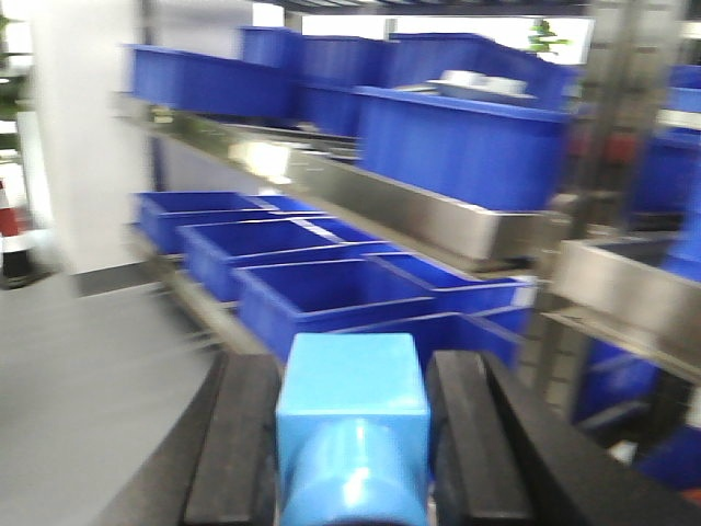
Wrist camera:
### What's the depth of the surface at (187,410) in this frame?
3.8 in

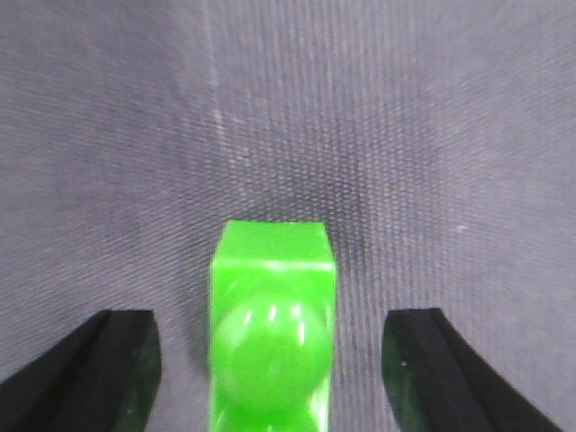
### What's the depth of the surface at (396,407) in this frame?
3.9 in

